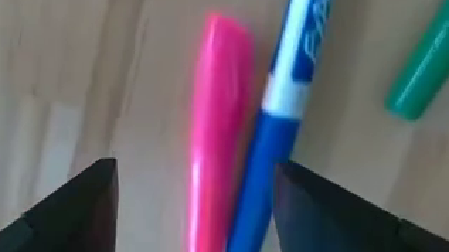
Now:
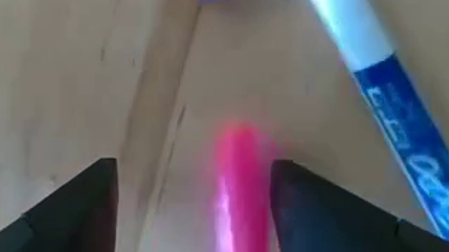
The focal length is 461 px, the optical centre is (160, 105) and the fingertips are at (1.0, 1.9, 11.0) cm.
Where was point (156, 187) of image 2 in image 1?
[125, 94]
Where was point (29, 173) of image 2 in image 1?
[12, 90]
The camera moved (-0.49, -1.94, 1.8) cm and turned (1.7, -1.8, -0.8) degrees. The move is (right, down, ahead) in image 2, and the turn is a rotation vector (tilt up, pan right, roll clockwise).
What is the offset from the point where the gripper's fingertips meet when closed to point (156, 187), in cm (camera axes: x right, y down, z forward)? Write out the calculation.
Same point in image 1: (125, 94)
Lens distortion: small
Without the rotation = (125, 94) rotated by (-1.7, 1.8, 0.8) degrees = (140, 107)
Shift in y = 107 - 187 = -80 px
Pixels from centre = 107 - 105 = 2 px
Depth = (focal length * move down - pixels from centre * move ahead) / shift = (461 * (-1.94) - 2 * 1.8) / (-80) = (-894.34 - 3.6) / (-80) = -897.94 / (-80) = 11.2 cm
Right of the camera = (x - centre x) * depth / focal length = (156 - 160) * 11.2 / 461 = -0.1 cm
Down from the camera = (y - centre y) * depth / focal length = (187 - 105) * 11.2 / 461 = 2.0 cm
Offset = (right, down, depth) - fingertips = (-0.1, 2.0, 11.2) - (1.0, 1.9, 11.0) = (-1.1, 0.1, 0.2) cm
Between the fingers? yes
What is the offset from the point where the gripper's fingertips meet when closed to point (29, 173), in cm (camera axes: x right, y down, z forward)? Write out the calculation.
Same point in image 1: (12, 90)
Lens distortion: small
Without the rotation = (12, 90) rotated by (-1.7, 1.8, 0.8) degrees = (28, 102)
Shift in y = 102 - 173 = -71 px
Pixels from centre = 102 - 105 = -3 px
Depth = (focal length * move down - pixels from centre * move ahead) / shift = (461 * (-1.94) - (-3) * 1.8) / (-71) = (-894.34 - (-5.4)) / (-71) = -888.94 / (-71) = 12.5 cm
Right of the camera = (x - centre x) * depth / focal length = (29 - 160) * 12.5 / 461 = -3.6 cm
Down from the camera = (y - centre y) * depth / focal length = (173 - 105) * 12.5 / 461 = 1.8 cm
Offset = (right, down, depth) - fingertips = (-3.6, 1.8, 12.5) - (1.0, 1.9, 11.0) = (-4.6, -0.1, 1.5) cm
Between the fingers? maybe
